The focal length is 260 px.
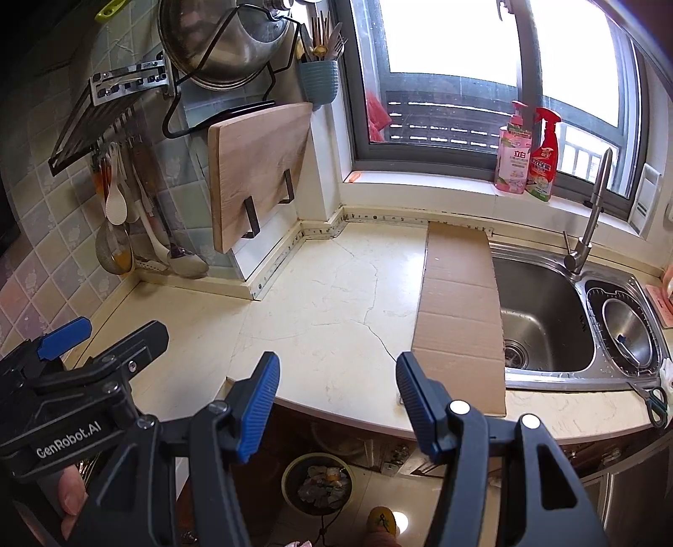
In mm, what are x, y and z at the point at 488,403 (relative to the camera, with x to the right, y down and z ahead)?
(214, 163, 294)

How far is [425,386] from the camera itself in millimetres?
88

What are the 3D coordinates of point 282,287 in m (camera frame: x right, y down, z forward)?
(-0.117, -0.001, 0.545)

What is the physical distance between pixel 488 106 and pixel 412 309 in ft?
2.109

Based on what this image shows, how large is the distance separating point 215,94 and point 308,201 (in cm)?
36.5

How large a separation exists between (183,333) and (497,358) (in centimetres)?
60.3

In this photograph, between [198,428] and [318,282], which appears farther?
[318,282]

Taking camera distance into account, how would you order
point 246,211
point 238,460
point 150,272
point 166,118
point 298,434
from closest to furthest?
1. point 238,460
2. point 166,118
3. point 246,211
4. point 150,272
5. point 298,434

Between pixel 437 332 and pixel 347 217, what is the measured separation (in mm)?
451

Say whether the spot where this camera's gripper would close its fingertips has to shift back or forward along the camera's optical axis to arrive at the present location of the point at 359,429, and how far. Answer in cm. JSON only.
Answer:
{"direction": "forward", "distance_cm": 24.5}

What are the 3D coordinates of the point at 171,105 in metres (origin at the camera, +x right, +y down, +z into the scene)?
(-0.223, -0.246, 0.226)

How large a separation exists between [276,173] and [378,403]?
0.444 metres

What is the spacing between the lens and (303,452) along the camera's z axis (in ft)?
2.642

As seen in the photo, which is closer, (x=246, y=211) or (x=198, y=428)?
(x=198, y=428)

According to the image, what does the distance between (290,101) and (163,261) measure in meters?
0.463

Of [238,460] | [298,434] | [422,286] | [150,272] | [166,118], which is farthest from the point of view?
[298,434]

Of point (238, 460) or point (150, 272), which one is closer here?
point (238, 460)

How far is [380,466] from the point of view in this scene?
0.627m

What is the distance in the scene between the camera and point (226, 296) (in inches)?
21.69

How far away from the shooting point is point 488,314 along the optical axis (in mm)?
408

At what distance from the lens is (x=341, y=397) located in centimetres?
35.1

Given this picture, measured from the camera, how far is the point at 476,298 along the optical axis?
440 mm

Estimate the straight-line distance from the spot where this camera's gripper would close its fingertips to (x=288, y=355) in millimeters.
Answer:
308

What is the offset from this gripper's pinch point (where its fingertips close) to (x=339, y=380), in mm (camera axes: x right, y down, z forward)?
(2, 103, 243)

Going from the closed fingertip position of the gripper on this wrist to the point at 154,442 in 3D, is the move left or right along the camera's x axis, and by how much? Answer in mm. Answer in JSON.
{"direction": "left", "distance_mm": 57}

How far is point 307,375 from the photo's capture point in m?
0.385

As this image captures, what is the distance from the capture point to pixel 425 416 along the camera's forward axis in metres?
0.076
